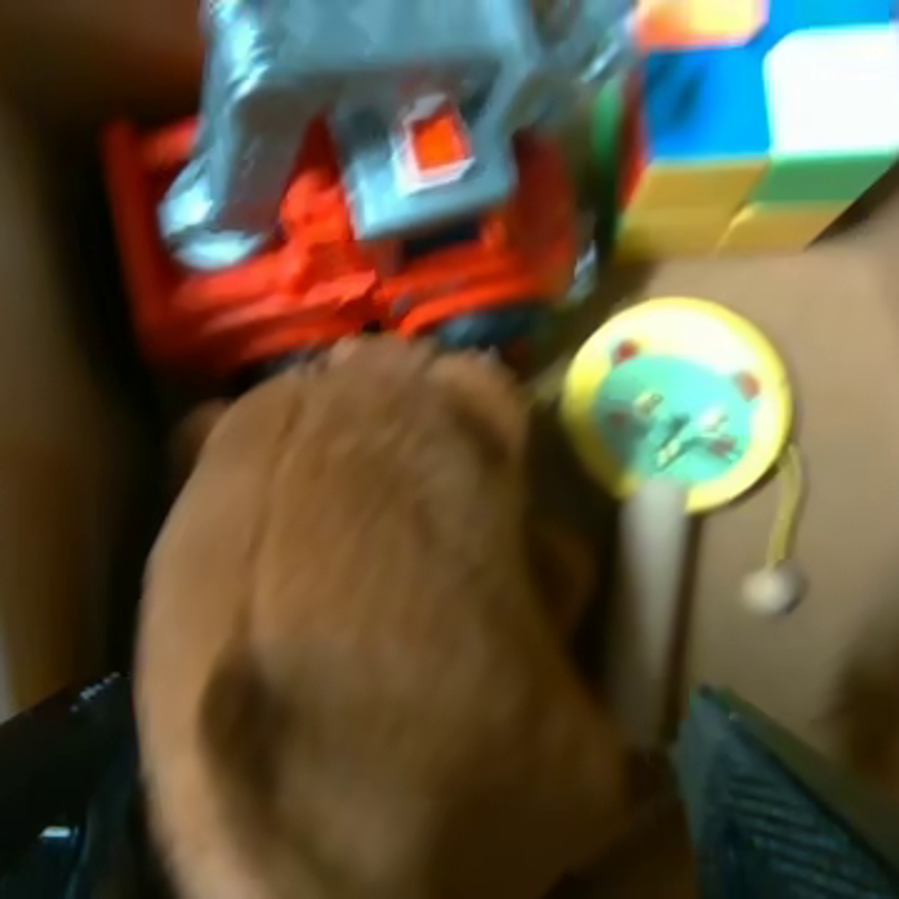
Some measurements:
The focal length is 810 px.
**Question:** To get the tool pointing straight at the brown plush toy at (363, 628), which way do I go and by how much? Measure in centimeters. Leave out the unit. Positive means right and down.
**Answer:** [-0.5, -0.4]

**Question:** you're the gripper. is the yellow disc toy at (682, 405) less than 5.2 cm from your fingertips? True or false?
**Answer:** False

**Question:** How far is the brown plush toy at (363, 628) beyond where the jaws currently end, along the gripper axis? Measure in centimeters. Leave out the unit.
**Answer:** 1.6

